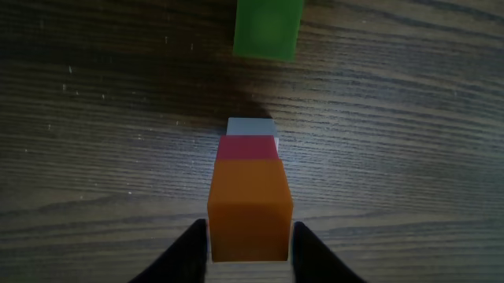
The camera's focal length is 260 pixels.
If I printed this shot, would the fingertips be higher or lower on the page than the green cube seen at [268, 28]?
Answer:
lower
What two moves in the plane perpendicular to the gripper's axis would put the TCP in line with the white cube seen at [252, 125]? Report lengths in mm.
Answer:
1 left; 21 up
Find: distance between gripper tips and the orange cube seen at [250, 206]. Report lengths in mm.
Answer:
21
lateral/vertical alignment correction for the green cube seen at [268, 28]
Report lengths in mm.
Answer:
6 right; 70 up
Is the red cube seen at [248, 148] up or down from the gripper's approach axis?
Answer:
up
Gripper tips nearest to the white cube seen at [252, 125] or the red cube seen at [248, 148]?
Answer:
red cube
